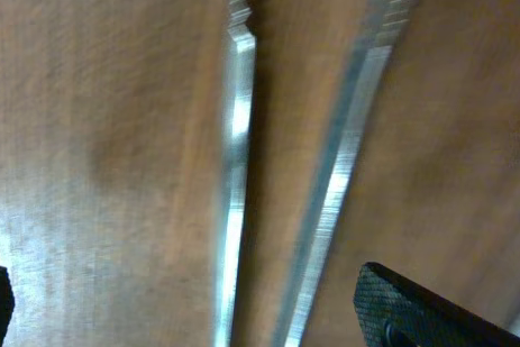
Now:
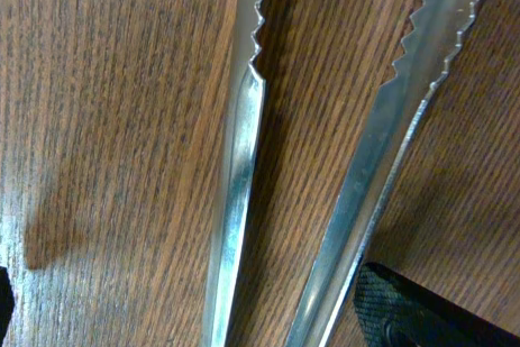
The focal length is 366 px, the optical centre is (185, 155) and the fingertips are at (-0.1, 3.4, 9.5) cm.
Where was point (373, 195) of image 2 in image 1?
[351, 139]
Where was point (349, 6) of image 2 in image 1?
out of view
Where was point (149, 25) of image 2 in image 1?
[150, 3]
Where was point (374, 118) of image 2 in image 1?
[345, 70]
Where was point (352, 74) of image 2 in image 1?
[326, 33]
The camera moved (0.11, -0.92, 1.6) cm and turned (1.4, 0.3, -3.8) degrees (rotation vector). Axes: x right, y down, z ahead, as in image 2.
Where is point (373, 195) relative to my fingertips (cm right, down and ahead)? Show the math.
Same point in image 1: (351, 139)
Lens distortion: small
Corrected for the turn = (351, 139) rotated by (-1.4, -0.3, 3.8) degrees = (349, 159)
Parallax in y = 159 - 195 = -36 px
Pixels from centre = 159 - 155 = 4 px
Depth = (focal length * move down - pixels from centre * move ahead) / parallax = (366 * (-0.92) - 4 * 1.6) / (-36) = (-336.72 - 6.4) / (-36) = -343.12 / (-36) = 9.5 cm
Right of the camera = (x - centre x) * depth / focal length = (373 - 185) * 9.5 / 366 = 4.9 cm
Down from the camera = (y - centre y) * depth / focal length = (195 - 155) * 9.5 / 366 = 1.0 cm
Offset = (right, down, depth) - fingertips = (4.9, 1.0, 9.5) - (-0.1, 3.4, 9.5) = (5.0, -2.4, 0.0) cm
Would closing now pinch that exact spot? no
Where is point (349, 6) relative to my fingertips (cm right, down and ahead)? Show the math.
Same point in image 1: out of view, so can't triangulate
Depth by eye: about 7.8 cm
Right of the camera = (x - centre x) * depth / focal length = (349 - 185) * 7.8 / 366 = 3.5 cm
Down from the camera = (y - centre y) * depth / focal length = (6 - 155) * 7.8 / 366 = -3.2 cm
Offset = (right, down, depth) - fingertips = (3.5, -3.2, 7.8) - (-0.1, 3.4, 9.5) = (3.6, -6.6, -1.7) cm
Would closing now pinch that exact spot? no
